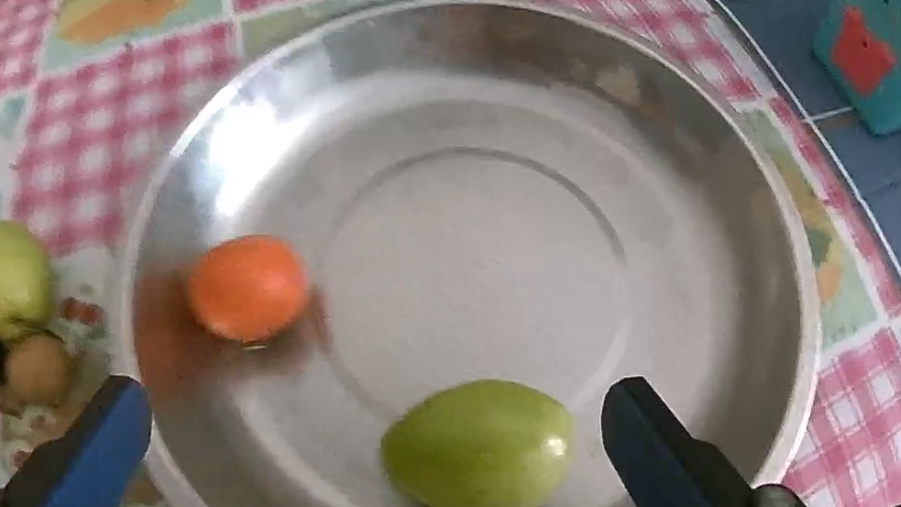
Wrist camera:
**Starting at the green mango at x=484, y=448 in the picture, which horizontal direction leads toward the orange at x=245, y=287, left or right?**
left

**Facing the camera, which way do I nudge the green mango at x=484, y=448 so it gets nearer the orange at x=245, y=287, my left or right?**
right

